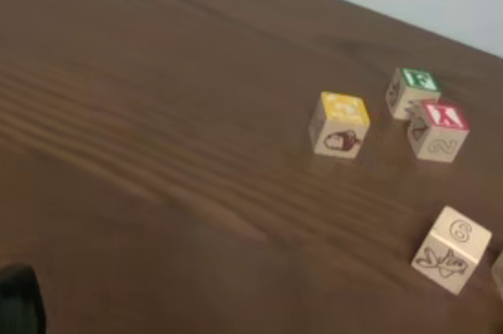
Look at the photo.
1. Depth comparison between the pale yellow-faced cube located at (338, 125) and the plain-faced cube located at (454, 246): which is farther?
The pale yellow-faced cube
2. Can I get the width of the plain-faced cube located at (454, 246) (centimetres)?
2.8 centimetres
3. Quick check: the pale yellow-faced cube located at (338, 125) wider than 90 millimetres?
No
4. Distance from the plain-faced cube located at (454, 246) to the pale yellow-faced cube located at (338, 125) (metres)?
0.110 metres
